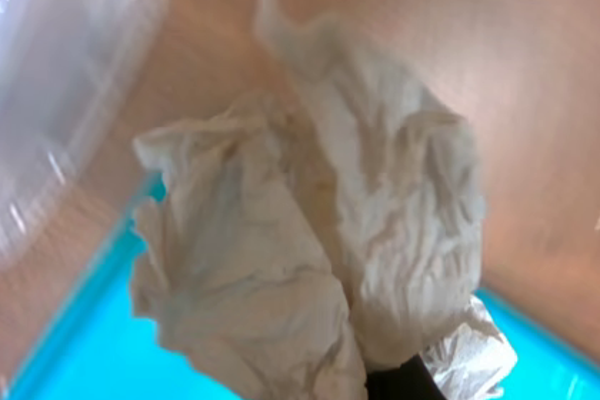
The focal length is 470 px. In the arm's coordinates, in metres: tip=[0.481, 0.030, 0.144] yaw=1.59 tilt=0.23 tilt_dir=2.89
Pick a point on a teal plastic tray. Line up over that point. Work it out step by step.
Teal plastic tray: pixel (99, 369)
Going straight down, the gripper lands at: (336, 156)
Offset right in the image ≈ -0.134 m
Offset up in the image ≈ -0.125 m
Image right, in the arm's axes = (cos(yaw), sin(yaw)) = (cos(1.59), sin(1.59)) = (-0.019, 1.000)
Image up, in the arm's axes = (-sin(yaw), cos(yaw)) = (-1.000, -0.019)
Move = offset right × image right + offset up × image up = -0.134 × (-0.019, 1.000) + (-0.125) × (-1.000, -0.019) = (0.128, -0.132) m
Target = tip + move = (0.481, 0.030) + (0.128, -0.132) = (0.609, -0.102) m
Distance to move = √(0.128² + (-0.132)²) = 0.184 m
Lined up before the move (within 0.02 m)? 0.184 ≥ 0.02, so no
